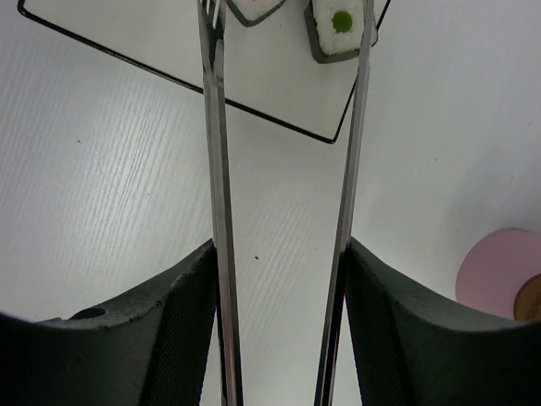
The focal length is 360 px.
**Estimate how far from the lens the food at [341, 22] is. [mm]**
240 mm.

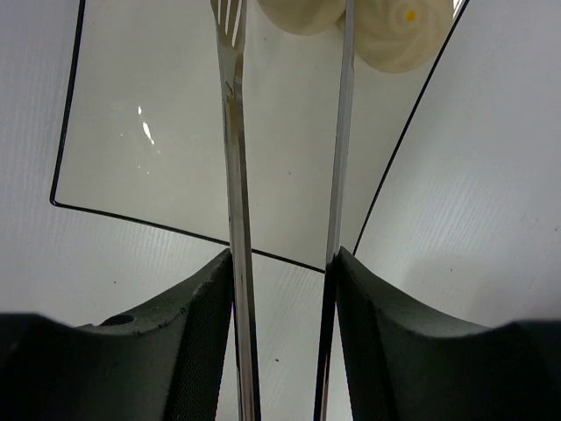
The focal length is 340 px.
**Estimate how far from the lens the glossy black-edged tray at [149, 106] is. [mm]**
226 mm.

